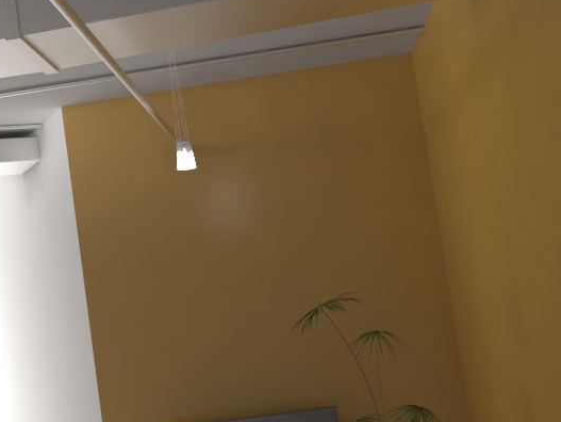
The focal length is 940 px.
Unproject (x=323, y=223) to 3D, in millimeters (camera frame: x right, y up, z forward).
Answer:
(474, -138, 10597)

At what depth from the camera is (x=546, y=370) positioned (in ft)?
21.8

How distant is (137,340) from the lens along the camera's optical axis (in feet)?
34.6

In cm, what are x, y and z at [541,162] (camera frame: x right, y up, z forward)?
(164, 30, 602)

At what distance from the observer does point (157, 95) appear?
10.8m

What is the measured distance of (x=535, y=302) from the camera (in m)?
6.68

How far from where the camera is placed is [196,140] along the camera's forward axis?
422 inches

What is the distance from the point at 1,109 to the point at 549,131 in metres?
6.71

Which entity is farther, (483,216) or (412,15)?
(412,15)

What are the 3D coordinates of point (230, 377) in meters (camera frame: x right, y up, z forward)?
(-0.56, -1.86, 10.48)

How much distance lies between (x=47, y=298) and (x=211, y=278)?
2.69m

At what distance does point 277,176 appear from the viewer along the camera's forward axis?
10657 millimetres

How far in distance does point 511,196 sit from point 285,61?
3.98 meters

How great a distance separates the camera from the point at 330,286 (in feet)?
34.6

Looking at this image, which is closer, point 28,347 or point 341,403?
point 341,403

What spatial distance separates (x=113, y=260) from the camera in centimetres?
1062

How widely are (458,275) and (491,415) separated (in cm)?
148

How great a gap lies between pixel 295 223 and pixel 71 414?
3.73m

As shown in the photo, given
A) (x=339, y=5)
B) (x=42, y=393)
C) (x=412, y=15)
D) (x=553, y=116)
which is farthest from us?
(x=42, y=393)

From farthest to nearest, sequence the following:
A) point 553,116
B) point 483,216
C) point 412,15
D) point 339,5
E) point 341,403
point 341,403 > point 412,15 > point 483,216 > point 339,5 > point 553,116

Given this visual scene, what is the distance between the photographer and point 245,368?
10.5 metres

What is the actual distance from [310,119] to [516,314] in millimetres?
4102
